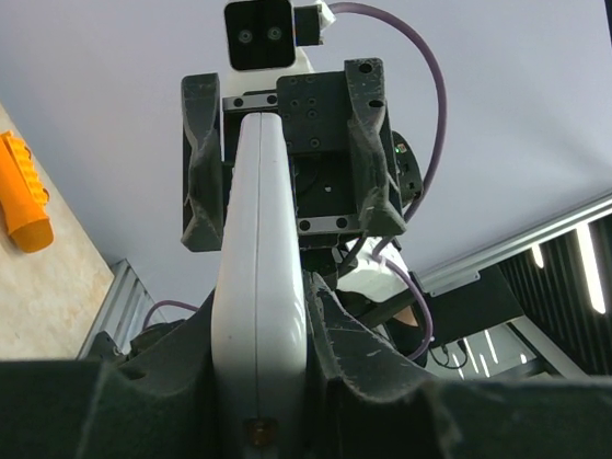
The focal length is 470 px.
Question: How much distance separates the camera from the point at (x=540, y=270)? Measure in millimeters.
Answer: about 4433 mm

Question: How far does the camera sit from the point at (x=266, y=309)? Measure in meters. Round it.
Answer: about 0.08 m

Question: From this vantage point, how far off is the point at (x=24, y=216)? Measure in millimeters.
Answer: about 547 mm

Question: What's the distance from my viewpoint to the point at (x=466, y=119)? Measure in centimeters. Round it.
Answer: about 85 cm

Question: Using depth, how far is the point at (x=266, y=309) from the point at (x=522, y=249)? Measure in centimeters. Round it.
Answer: about 97 cm

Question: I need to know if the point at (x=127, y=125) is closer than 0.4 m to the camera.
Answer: no

